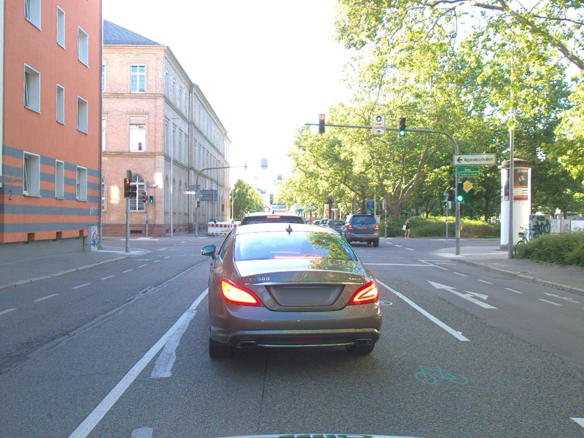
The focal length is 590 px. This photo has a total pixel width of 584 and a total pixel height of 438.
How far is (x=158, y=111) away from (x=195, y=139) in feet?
45.7

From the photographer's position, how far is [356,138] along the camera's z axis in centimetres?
4937

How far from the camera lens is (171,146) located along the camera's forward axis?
146 feet

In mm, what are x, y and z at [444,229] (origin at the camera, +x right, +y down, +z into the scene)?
(12404, 840, 48014)

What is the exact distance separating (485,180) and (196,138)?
92.8 feet

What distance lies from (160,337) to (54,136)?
16240mm

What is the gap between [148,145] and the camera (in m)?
44.1

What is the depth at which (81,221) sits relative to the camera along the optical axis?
24.7 meters

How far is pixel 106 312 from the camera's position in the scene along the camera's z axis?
393 inches

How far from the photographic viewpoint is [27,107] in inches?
760

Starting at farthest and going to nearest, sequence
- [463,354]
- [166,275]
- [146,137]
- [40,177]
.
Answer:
[146,137], [40,177], [166,275], [463,354]

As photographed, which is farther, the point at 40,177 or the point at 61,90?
the point at 61,90

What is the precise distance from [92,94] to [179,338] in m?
21.1

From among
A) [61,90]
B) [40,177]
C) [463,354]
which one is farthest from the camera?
[61,90]

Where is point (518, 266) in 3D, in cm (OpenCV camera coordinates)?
(736, 148, 1916)

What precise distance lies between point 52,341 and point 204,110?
5940cm

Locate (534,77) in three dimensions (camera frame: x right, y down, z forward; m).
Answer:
(8.14, -4.53, 19.76)

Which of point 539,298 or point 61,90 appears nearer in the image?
point 539,298

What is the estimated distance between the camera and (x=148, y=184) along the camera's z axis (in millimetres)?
44056

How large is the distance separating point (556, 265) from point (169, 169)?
33751 millimetres

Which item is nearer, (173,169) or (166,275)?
(166,275)

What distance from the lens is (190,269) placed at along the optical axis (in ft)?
59.4

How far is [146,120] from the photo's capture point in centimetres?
4427
